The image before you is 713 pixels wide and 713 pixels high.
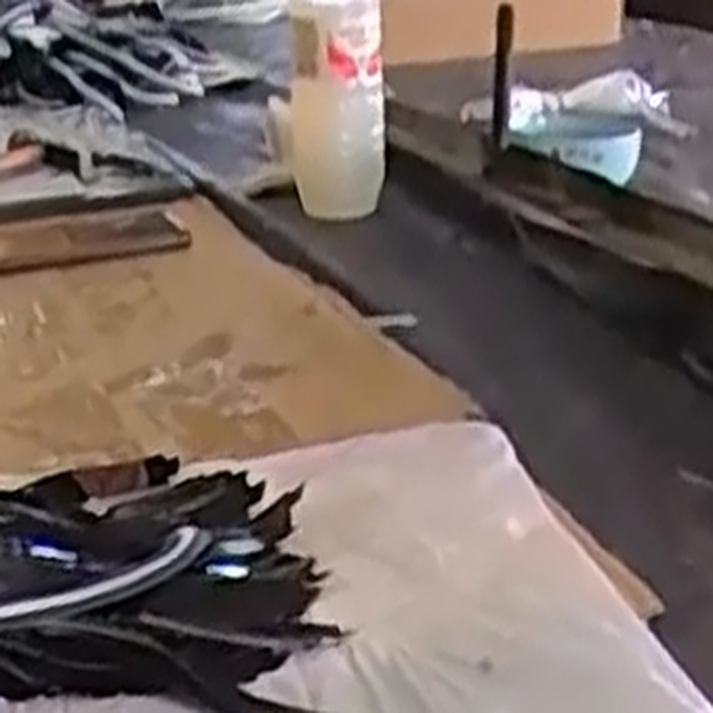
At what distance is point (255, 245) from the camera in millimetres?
1166

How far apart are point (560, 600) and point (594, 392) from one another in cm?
27.7

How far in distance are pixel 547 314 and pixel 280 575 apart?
1.416 feet

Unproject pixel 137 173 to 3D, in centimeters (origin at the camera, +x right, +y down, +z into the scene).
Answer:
(-18.9, -15.9, 134.5)

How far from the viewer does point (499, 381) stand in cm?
91.8

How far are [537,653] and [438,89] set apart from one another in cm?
124.6

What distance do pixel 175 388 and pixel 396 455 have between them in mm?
178

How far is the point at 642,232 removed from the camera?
982mm

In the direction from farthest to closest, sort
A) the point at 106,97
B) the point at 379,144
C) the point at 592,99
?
the point at 106,97 > the point at 592,99 > the point at 379,144

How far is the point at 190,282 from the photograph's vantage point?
41.92 inches

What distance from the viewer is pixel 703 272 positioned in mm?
919

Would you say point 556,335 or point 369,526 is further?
point 556,335

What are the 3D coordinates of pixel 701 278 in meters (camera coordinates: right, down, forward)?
(0.195, -0.044, 0.918)

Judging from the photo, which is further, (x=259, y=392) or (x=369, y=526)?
(x=259, y=392)

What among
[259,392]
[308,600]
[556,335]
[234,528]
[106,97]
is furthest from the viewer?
[106,97]

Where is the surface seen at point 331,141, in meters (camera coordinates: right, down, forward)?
(-0.020, -0.167, 1.227)

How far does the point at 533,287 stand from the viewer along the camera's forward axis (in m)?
1.06

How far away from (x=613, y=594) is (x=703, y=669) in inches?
2.08

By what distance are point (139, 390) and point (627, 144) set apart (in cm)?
56.5

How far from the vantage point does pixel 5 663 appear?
0.55m

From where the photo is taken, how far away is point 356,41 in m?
1.20

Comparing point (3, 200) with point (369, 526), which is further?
point (3, 200)

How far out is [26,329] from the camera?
1007 millimetres
